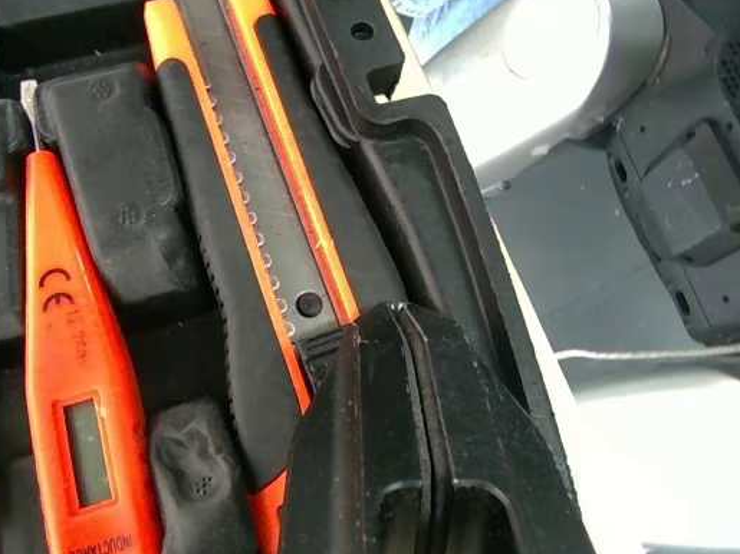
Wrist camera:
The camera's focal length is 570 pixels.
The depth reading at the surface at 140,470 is 90 mm.
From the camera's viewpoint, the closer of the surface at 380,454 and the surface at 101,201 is the surface at 380,454.
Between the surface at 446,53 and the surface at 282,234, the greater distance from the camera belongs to the surface at 446,53.
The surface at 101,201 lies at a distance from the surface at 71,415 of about 39 mm.
